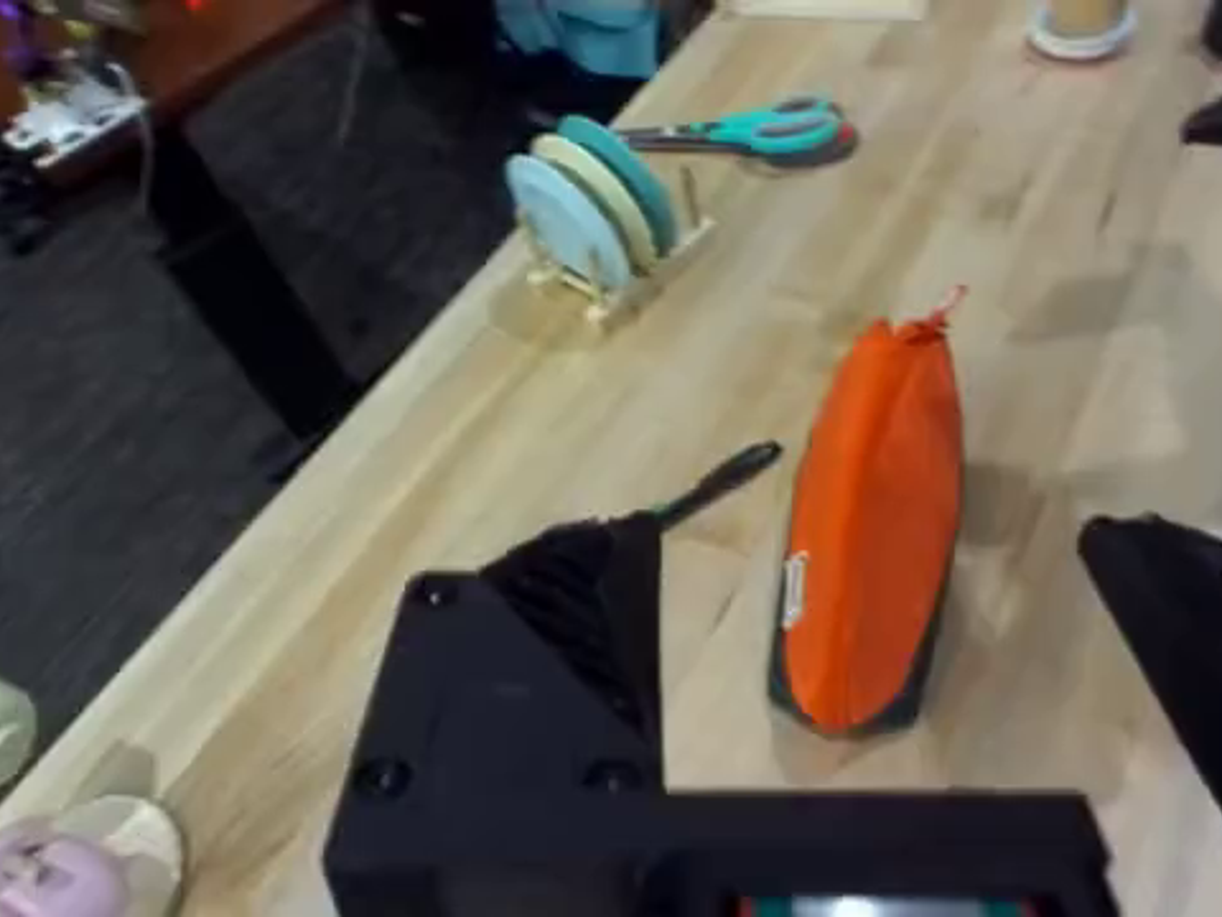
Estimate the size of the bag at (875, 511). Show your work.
Physical size ≈ 22.1 cm
Edges: (844, 732), (902, 326)
Size in the image = √((902 − 844)² + (732 − 326)²) = 410 px
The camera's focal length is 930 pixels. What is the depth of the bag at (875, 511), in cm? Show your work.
Distance = focal length × physical size ÷ size in the image = 930 × 22.1 ÷ 410 = 50.1 cm
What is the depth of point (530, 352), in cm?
67.0
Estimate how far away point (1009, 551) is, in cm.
51.6
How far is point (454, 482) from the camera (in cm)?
60.8
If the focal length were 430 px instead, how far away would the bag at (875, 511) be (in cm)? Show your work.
Distance = focal length × physical size ÷ size in the image = 430 × 22.1 ÷ 410 = 23.2 cm
